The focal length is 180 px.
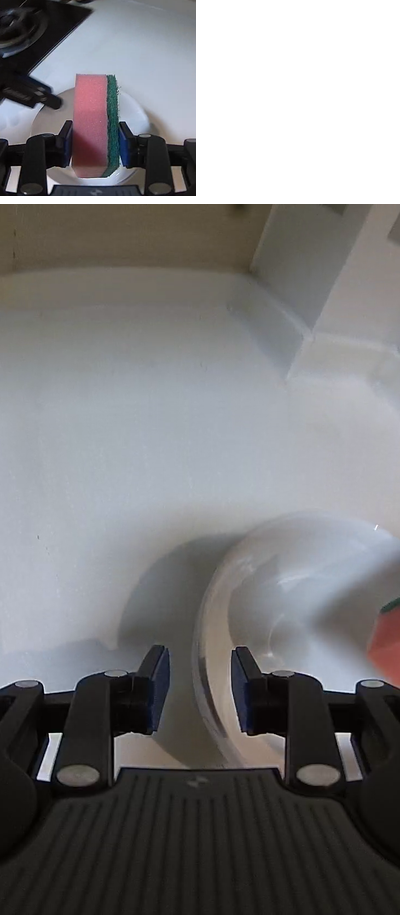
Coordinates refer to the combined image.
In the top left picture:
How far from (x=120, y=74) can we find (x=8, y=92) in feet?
0.73

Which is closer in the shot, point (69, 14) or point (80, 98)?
point (80, 98)

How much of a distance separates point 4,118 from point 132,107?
22.5 centimetres

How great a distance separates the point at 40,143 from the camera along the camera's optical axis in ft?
0.31

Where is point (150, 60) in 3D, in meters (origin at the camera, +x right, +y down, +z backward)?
(0.106, -0.073, -0.381)

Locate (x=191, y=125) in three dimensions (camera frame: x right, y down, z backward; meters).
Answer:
(0.152, 0.048, -0.296)

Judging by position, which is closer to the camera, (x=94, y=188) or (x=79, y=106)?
(x=94, y=188)

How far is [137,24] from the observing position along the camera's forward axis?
0.45 meters

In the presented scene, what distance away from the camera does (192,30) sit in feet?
1.40

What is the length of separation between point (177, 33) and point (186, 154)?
406mm

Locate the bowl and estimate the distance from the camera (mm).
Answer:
(131,112), 283 mm

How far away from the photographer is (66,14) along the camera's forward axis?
486 mm

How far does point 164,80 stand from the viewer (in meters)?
0.35

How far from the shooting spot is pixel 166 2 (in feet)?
1.50

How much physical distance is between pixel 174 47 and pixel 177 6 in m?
0.14

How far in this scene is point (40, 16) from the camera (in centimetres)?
48.1

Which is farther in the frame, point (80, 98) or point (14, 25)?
point (14, 25)

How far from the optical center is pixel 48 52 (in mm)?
416
